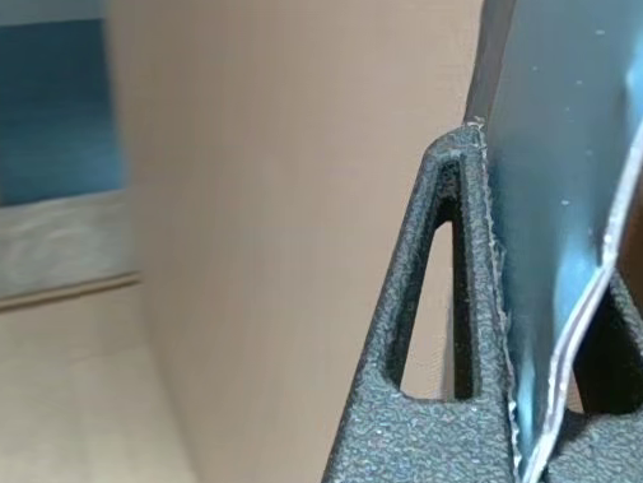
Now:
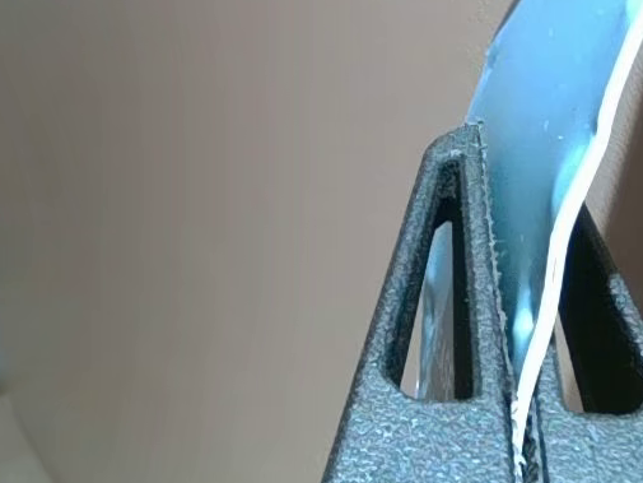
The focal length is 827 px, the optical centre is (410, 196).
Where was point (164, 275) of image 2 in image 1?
[241, 192]
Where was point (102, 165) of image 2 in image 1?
[205, 75]
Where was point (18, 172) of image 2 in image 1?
[151, 76]
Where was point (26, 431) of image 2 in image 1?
[146, 323]
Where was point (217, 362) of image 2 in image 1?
[273, 285]
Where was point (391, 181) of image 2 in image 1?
[413, 120]
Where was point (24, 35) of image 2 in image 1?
out of view
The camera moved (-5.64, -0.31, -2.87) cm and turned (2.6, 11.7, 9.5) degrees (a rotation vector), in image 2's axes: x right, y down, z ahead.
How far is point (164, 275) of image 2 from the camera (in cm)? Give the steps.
In image 1: (241, 192)
Lens distortion: small
Corrected for the turn = (241, 192) rotated by (-2.6, -11.7, -9.5) degrees = (60, 275)
Parallax in x = 60 - 164 = -104 px
Pixels from centre = 60 - 410 = -350 px
Depth = (focal length · move right - pixels from centre · move ahead) / parallax = (827 · (-5.64) - (-350) · (-2.87)) / (-104) = (-4664.28 - 1004.5) / (-104) = -5668.78 / (-104) = 54.5 cm
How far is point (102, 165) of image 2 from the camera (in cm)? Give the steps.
In image 1: (205, 75)
Lens distortion: small
Corrected for the turn = (205, 75) rotated by (-2.6, -11.7, -9.5) degrees = (0, 158)
Parallax in x = 0 - 102 = -102 px
Pixels from centre = 0 - 410 = -410 px
Depth = (focal length · move right - pixels from centre · move ahead) / parallax = (827 · (-5.64) - (-410) · (-2.87)) / (-102) = (-4664.28 - 1176.7) / (-102) = -5840.98 / (-102) = 57.3 cm
